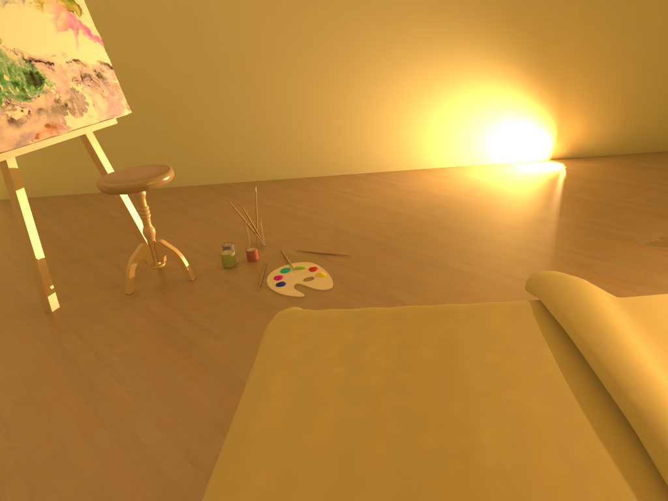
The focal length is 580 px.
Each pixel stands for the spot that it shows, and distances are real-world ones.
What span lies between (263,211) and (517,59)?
1993 millimetres

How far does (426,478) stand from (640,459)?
37cm

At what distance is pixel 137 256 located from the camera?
9.13ft

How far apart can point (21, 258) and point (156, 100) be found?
1.52m

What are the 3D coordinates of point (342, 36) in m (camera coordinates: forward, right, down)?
(3.95, 0.06, -1.46)

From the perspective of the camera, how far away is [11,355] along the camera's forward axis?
2.37 meters

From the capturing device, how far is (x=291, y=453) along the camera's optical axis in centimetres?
109

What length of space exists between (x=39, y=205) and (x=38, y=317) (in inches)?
81.5

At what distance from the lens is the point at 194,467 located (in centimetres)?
168

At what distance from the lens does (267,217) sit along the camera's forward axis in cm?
362

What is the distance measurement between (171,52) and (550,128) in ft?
8.95

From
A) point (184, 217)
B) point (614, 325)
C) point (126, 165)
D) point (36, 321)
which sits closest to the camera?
point (614, 325)

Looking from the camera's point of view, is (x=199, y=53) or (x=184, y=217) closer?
(x=184, y=217)

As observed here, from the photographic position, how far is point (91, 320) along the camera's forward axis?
2.58m

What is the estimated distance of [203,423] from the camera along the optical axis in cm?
185

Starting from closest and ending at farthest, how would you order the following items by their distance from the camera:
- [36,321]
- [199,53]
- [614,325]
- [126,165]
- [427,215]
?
[614,325] → [36,321] → [427,215] → [199,53] → [126,165]

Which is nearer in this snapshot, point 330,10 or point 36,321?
point 36,321

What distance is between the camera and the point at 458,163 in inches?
166

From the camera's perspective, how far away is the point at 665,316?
139 centimetres

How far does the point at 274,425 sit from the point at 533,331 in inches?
25.8

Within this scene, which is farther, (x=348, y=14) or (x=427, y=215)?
(x=348, y=14)

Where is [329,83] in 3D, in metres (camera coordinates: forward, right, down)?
(4.08, -0.03, -1.18)

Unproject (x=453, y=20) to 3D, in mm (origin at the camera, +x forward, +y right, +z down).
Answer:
(3847, 792, -1529)
